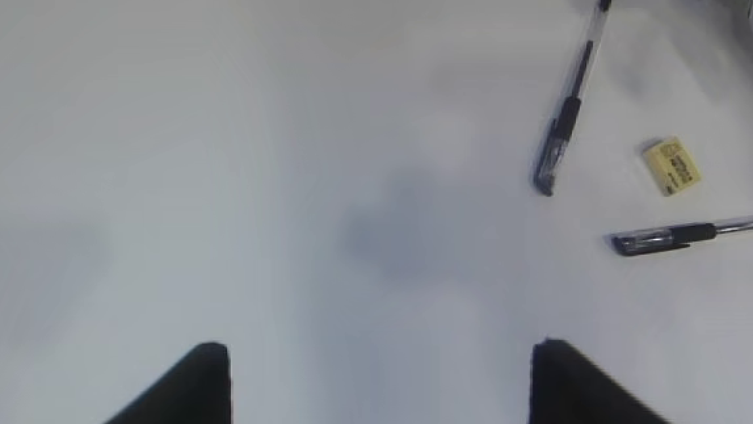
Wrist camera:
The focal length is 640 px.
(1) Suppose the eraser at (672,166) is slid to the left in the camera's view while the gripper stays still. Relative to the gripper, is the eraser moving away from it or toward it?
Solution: toward it
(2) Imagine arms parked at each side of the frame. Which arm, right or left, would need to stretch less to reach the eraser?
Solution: right
